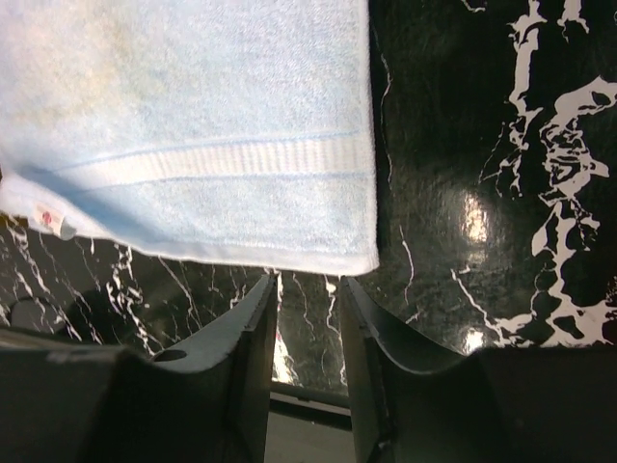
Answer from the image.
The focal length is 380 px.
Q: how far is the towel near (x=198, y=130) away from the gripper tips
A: Around 5.2 inches, I'd say.
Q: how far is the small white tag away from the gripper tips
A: Around 10.0 inches, I'd say.
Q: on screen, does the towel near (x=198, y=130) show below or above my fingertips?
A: In the picture, the towel near (x=198, y=130) is above the fingertips.
